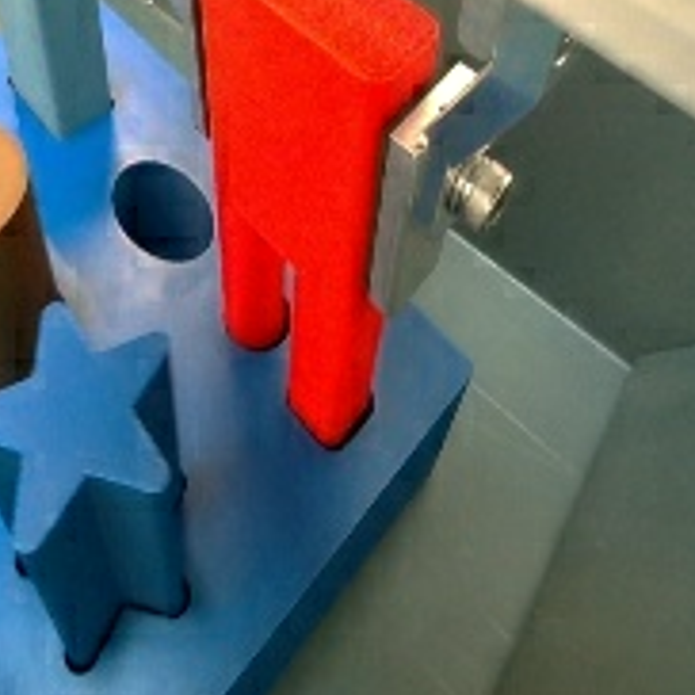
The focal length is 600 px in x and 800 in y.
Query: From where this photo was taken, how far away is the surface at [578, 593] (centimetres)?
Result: 20.8 cm
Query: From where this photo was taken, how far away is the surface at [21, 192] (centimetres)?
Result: 13.9 cm
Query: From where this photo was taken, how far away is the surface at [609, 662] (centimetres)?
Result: 18.6 cm
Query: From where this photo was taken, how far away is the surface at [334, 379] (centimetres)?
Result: 15.6 cm
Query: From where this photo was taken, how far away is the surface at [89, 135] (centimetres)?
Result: 22.4 cm
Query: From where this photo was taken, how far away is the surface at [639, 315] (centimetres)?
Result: 27.1 cm
